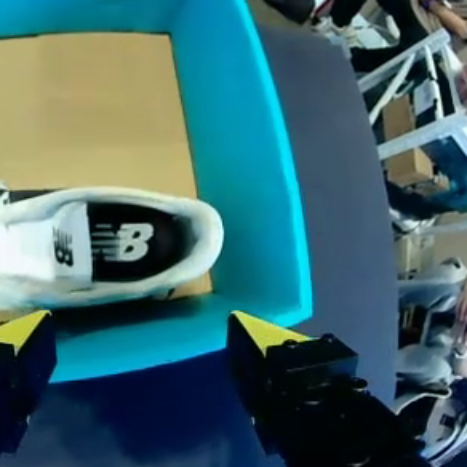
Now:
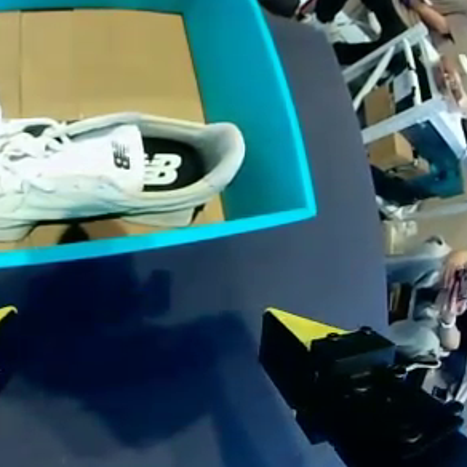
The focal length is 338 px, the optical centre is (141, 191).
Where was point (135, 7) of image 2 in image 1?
[112, 28]
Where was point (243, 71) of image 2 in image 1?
[235, 115]
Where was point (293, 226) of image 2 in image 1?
hidden
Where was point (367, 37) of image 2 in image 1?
[385, 42]
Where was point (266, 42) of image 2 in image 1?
[262, 75]
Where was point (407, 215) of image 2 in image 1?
[424, 229]
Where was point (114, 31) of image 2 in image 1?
[86, 59]
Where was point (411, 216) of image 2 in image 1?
[429, 230]
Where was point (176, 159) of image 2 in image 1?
[148, 228]
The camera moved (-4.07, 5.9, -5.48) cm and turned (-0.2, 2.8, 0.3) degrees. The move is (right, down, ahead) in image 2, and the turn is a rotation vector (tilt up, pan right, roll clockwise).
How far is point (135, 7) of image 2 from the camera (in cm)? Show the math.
Match in image 1: (112, 28)
Lens distortion: too large to triangulate
Depth by eye ≈ 38.4 cm
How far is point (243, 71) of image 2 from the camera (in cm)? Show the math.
Match in image 1: (235, 115)
Lens distortion: too large to triangulate
Depth by eye ≈ 30.6 cm
